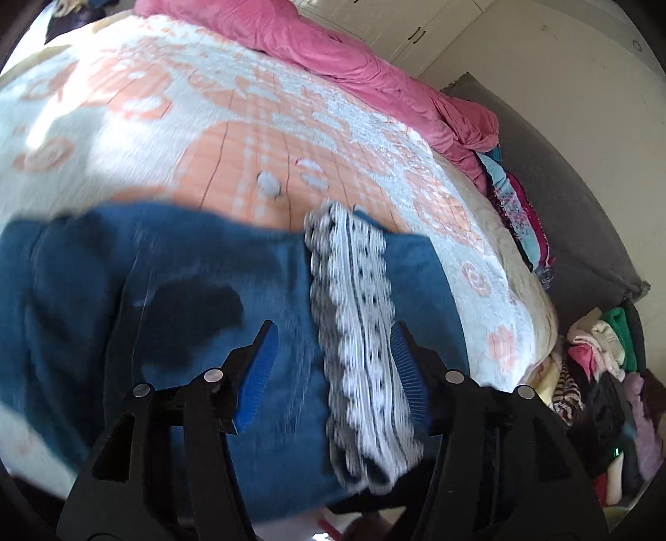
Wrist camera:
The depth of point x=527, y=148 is 120.3 cm.
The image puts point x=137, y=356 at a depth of 8.6 cm.
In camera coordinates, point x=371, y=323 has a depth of 17.2 cm.
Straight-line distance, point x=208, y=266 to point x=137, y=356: 6.4 cm.
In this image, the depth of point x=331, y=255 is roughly 17.6 cm.
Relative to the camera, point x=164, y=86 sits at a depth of 21.4 cm.
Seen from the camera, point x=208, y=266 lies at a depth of 13.3 cm.
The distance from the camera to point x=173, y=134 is 18.9 cm.
